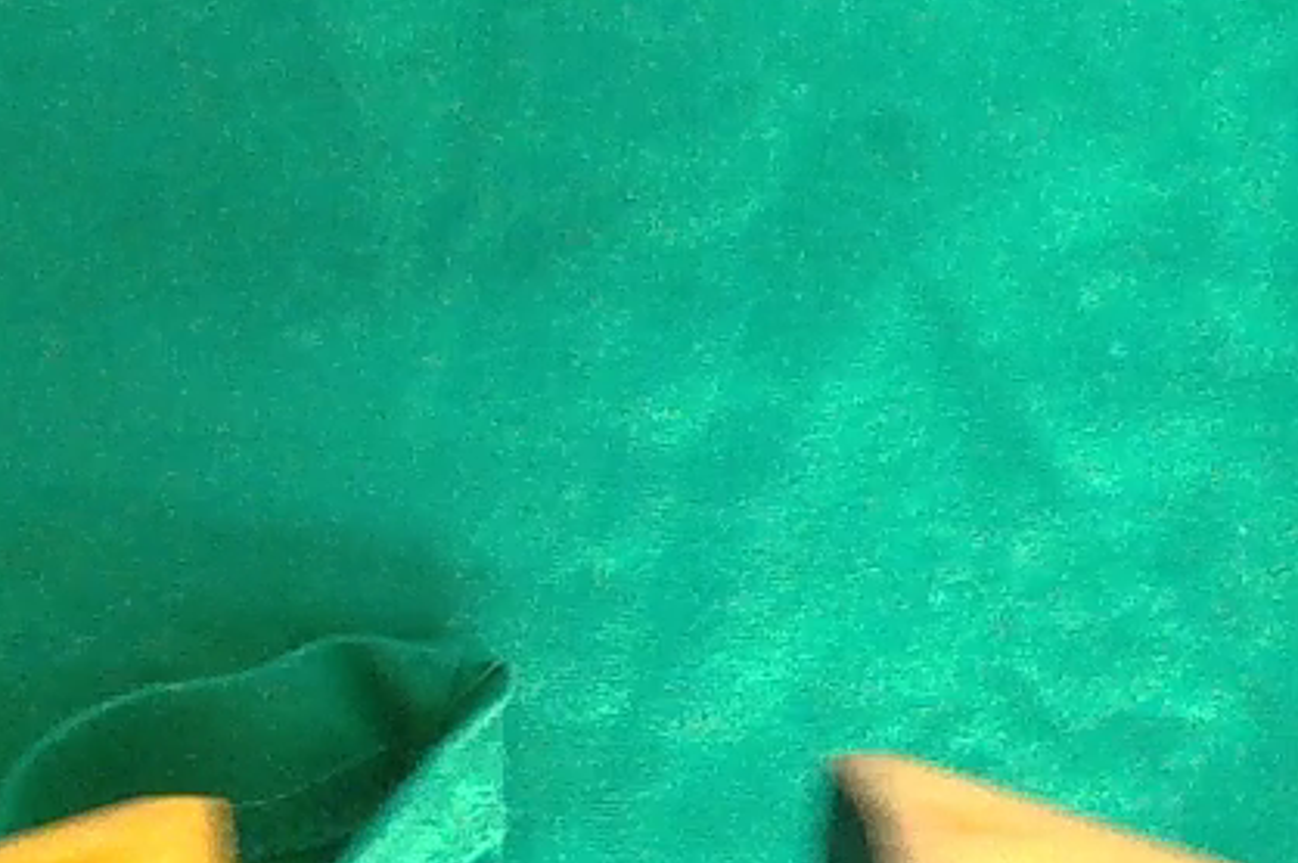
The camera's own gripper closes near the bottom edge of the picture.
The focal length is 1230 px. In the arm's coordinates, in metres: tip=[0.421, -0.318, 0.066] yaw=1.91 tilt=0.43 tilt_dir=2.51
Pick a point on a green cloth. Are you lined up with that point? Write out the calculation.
Green cloth: pixel (768, 184)
Where the gripper would land: (380, 618)
Gap right in the image ≈ 0.046 m
Gap up in the image ≈ 0.045 m
Image right, in the arm's axes = (cos(yaw), sin(yaw)) = (cos(1.91), sin(1.91)) = (-0.333, 0.943)
Image up, in the arm's axes = (-sin(yaw), cos(yaw)) = (-0.943, -0.333)
Move = gap right × image right + gap up × image up = 0.046 × (-0.333, 0.943) + 0.045 × (-0.943, -0.333) = (-0.058, 0.028) m
Goal = tip + move = (0.421, -0.318) + (-0.058, 0.028) = (0.363, -0.290) m
Distance to move = √((-0.058)² + 0.028²) = 0.064 m
Lined up (within 0.02 m)? 0.064 ≥ 0.02, so no
